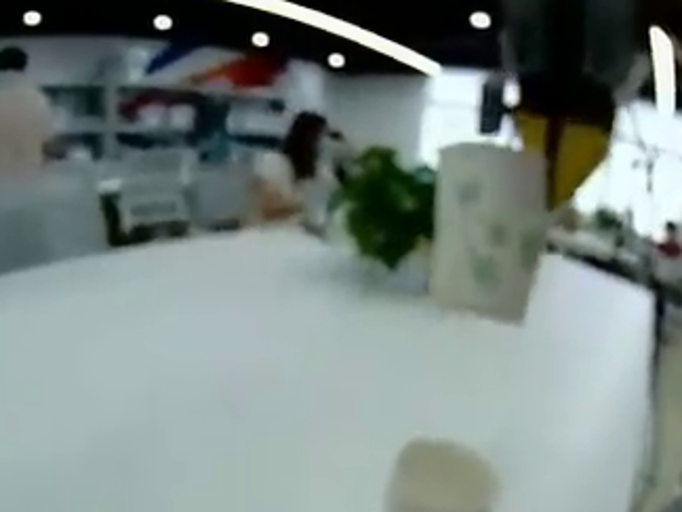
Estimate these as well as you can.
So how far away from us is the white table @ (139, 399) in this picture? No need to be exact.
Approximately 46 centimeters.
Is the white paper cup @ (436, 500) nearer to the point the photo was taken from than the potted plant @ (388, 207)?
Yep.
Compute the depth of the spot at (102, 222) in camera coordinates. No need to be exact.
Approximately 108 centimeters.
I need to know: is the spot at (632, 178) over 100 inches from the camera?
Yep.
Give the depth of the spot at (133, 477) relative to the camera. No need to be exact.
Approximately 33 centimeters.
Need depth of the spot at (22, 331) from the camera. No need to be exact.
Approximately 58 centimeters.
